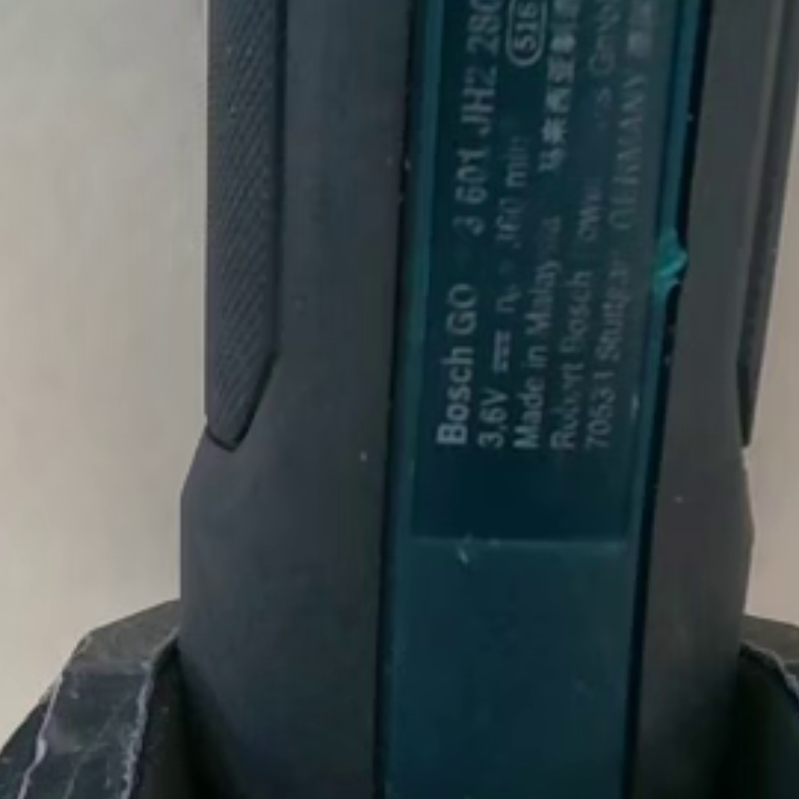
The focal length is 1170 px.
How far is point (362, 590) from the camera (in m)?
0.067
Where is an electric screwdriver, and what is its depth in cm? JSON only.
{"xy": [507, 22], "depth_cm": 5.9}
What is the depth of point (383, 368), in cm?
6.3
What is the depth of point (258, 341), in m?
0.067
